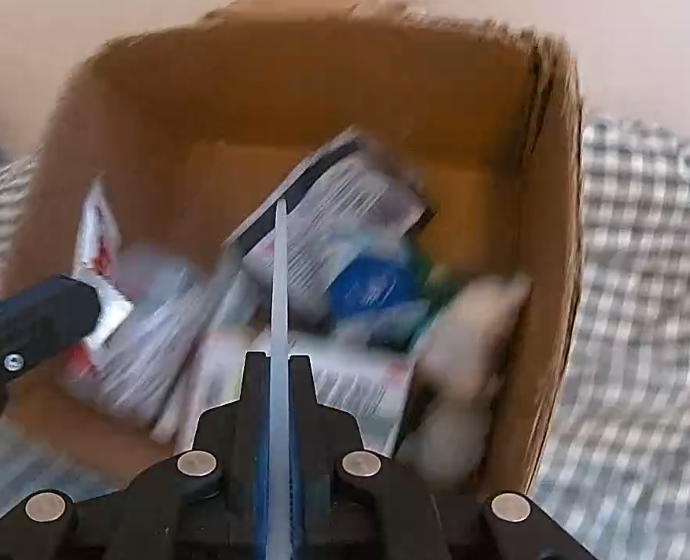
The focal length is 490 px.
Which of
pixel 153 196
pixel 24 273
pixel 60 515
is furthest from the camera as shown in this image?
pixel 153 196

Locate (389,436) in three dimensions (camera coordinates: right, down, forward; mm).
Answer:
(22, 71, 213)

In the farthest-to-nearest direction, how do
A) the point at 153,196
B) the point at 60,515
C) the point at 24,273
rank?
the point at 153,196 → the point at 24,273 → the point at 60,515

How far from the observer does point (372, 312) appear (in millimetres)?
271

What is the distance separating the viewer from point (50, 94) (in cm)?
48.3

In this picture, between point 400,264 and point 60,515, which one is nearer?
point 60,515

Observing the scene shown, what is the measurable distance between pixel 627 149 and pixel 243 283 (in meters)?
0.27

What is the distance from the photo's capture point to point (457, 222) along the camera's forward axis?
11.79 inches

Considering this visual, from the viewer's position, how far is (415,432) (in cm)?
26.5

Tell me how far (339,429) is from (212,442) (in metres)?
0.03

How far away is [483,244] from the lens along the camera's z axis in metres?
0.29

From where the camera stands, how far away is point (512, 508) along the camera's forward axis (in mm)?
71

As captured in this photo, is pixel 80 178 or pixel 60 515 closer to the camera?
pixel 60 515

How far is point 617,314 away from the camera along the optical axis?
0.29 metres

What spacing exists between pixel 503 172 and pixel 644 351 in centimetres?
15.6

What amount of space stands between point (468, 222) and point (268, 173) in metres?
0.14

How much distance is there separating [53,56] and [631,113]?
61.5cm

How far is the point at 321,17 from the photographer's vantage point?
7.70 inches

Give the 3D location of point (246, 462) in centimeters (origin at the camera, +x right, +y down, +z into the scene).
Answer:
(-1.7, 3.4, 8.3)

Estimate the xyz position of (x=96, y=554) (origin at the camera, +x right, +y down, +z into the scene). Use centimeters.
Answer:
(-3.7, 4.4, 6.0)

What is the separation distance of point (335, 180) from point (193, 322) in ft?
0.38

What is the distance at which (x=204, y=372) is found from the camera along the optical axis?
22.9 cm

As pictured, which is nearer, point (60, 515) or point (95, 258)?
point (60, 515)
